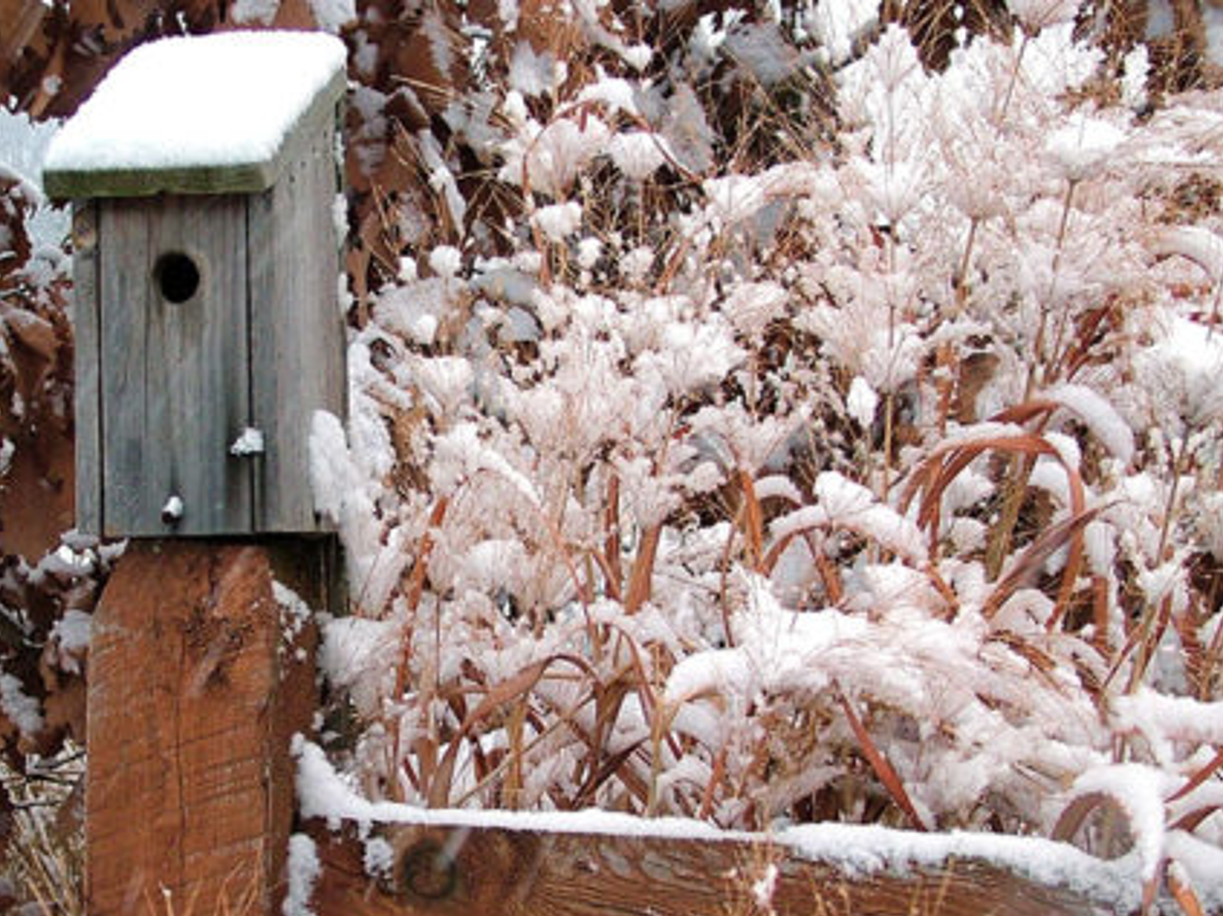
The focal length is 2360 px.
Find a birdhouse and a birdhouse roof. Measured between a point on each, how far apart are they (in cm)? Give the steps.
Birdhouse: at (206, 281), depth ≈ 139.3 cm
Birdhouse roof: at (198, 117), depth ≈ 138.1 cm
Difference across the image ≈ 9.4 cm
Depth difference = 139.3 - 138.1 = 1.2 cm
Distance = √(difference across the image² + depth difference²) = √(9.4² + 1.2²) = 9.5 cm
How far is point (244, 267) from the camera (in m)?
1.386
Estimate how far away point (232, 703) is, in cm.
138.9
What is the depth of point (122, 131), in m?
1.379
